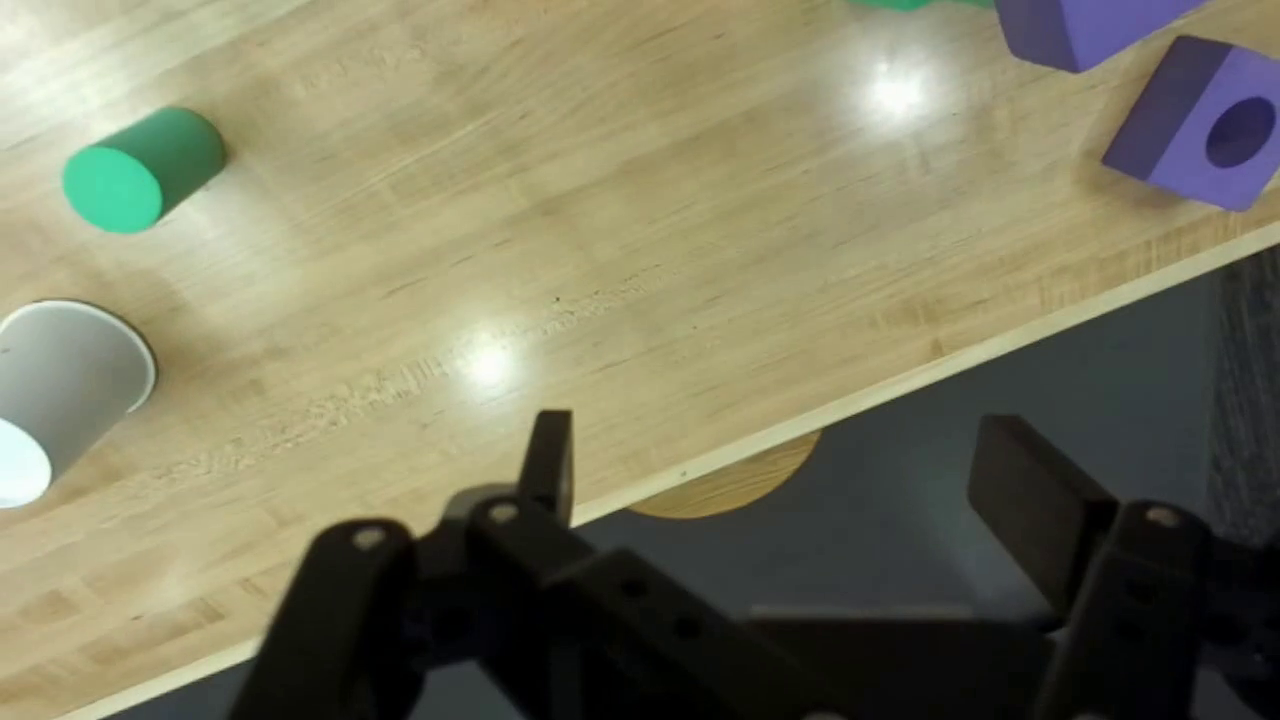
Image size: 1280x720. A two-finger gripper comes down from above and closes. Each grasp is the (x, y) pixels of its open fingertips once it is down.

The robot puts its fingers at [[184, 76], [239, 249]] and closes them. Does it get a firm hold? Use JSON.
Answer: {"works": false, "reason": "slips"}

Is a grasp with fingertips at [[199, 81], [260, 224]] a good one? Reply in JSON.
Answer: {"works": false, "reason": "misses"}

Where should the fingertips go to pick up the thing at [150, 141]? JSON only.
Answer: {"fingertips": [[80, 113], [193, 224]]}

